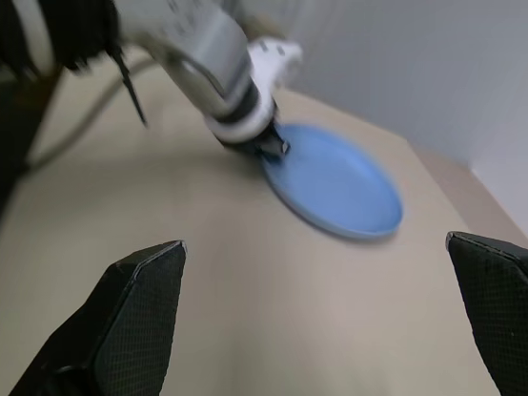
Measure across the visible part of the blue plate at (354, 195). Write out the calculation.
Actual span ~ 15.3 cm
Opposite edges: (284, 158), (400, 220)
Apparent span = sqrt((400 - 284)**2 + (220 - 158)**2) = 132 px
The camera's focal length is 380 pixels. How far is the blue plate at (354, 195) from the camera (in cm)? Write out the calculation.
Distance from the camera = focal length * actual span / apparent span = 380 * 15.3 / 132 = 44.0 cm
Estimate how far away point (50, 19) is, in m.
0.190
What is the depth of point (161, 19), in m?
0.230
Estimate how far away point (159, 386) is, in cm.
7.8
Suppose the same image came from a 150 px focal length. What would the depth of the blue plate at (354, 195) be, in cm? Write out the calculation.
Distance from the camera = focal length * actual span / apparent span = 150 * 15.3 / 132 = 17.4 cm
